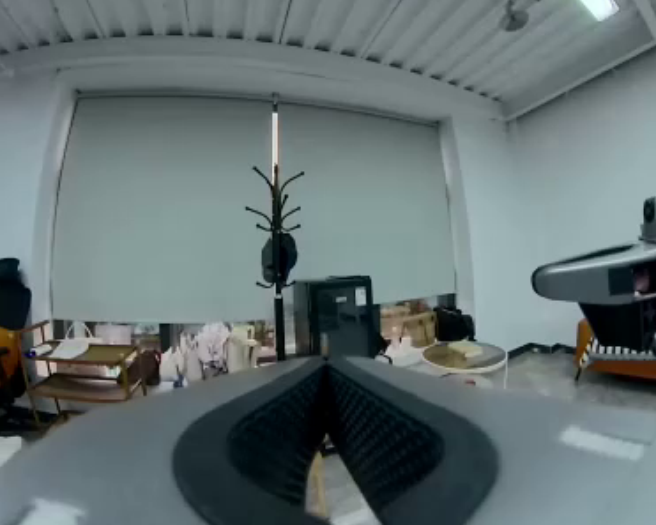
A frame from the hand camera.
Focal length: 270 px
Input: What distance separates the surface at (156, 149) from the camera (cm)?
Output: It's roughly 173.3cm from the lens.
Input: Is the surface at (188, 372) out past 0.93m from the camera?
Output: yes
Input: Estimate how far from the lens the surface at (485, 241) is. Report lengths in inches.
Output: Roughly 96.5in from the viewpoint.
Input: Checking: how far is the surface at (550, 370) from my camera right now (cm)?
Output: 203.8cm, roughly.
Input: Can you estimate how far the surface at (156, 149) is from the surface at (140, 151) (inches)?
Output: ~5.0in
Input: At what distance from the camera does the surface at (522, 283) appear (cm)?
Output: I'd say 263.1cm.
